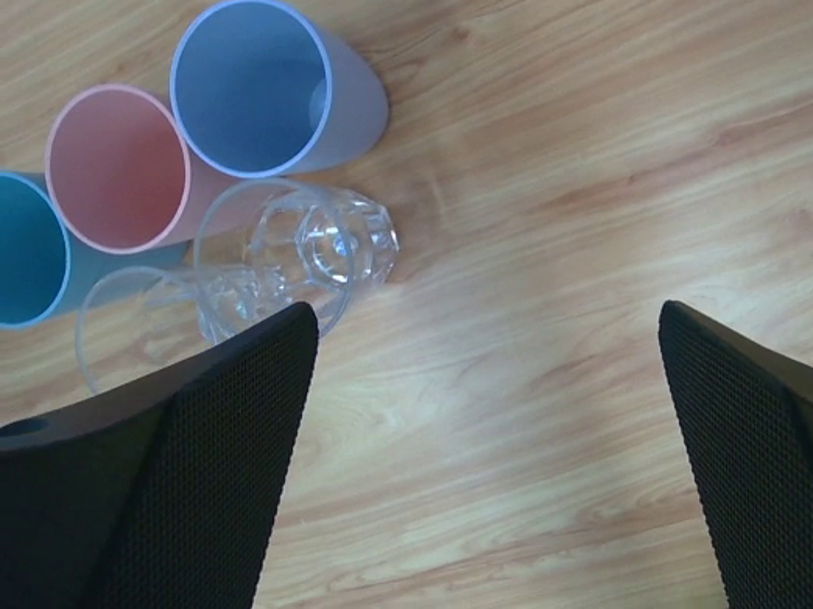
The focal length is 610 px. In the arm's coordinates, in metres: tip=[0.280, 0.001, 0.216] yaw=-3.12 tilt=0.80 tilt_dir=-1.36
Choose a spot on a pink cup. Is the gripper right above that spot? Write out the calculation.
Pink cup: at (130, 189)
Where the gripper would land: (557, 239)
Error right in the picture: about -0.221 m
Error up in the picture: about 0.030 m
Picture right, in the arm's axes = (cos(yaw), sin(yaw)) = (cos(-3.12), sin(-3.12)) = (-1.000, -0.022)
Picture up, in the arm's axes = (-sin(yaw), cos(yaw)) = (0.022, -1.000)
Move = error right * picture right + error up * picture up = -0.221 * (-1.000, -0.022) + 0.030 * (0.022, -1.000) = (0.222, -0.025) m
New position = tip + move = (0.280, 0.001) + (0.222, -0.025) = (0.502, -0.024) m
Length of the move = sqrt(0.222^2 + (-0.025)^2) = 0.223 m
Lined up (within 0.02 m)? 0.223 >= 0.02, so no
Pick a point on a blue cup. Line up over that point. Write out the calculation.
Blue cup: at (50, 270)
Where the gripper would land: (557, 239)
Error right in the picture: about -0.280 m
Error up in the picture: about -0.016 m
Picture right, in the arm's axes = (cos(yaw), sin(yaw)) = (cos(-3.12), sin(-3.12)) = (-1.000, -0.022)
Picture up, in the arm's axes = (-sin(yaw), cos(yaw)) = (0.022, -1.000)
Move = error right * picture right + error up * picture up = -0.280 * (-1.000, -0.022) + (-0.016) * (0.022, -1.000) = (0.280, 0.022) m
New position = tip + move = (0.280, 0.001) + (0.280, 0.022) = (0.560, 0.023) m
Length of the move = sqrt(0.280^2 + 0.022^2) = 0.281 m
Lined up to begin with (within 0.02 m)? 0.281 >= 0.02, so no
